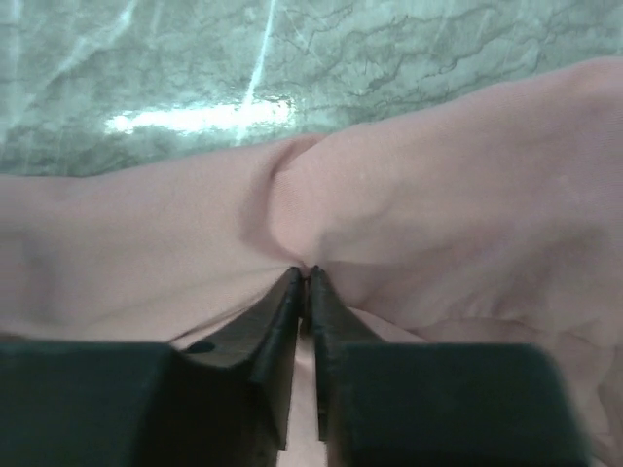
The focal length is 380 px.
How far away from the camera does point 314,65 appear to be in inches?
5.78

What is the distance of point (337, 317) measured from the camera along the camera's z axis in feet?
0.31

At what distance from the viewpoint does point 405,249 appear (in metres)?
0.14

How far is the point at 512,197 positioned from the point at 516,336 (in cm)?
5.3

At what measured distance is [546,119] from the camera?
0.398ft

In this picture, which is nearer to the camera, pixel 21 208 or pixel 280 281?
pixel 280 281

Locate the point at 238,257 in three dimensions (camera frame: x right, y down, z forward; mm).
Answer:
(-30, 9, 141)

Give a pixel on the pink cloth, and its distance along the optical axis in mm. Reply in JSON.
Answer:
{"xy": [438, 195], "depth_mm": 131}

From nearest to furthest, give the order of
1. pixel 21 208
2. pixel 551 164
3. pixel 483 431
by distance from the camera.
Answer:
pixel 483 431, pixel 551 164, pixel 21 208

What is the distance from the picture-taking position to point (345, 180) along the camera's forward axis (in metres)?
0.13

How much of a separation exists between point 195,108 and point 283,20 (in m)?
0.05

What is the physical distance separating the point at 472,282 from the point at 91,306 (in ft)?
0.49

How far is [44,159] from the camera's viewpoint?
0.17m

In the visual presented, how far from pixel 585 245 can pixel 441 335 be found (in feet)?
0.19

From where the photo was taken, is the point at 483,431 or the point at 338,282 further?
the point at 338,282

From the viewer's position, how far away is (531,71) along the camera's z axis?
5.39 inches

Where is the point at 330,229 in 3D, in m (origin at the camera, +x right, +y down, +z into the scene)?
(0.004, -0.001, 0.136)

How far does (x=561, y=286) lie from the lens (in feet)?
0.43
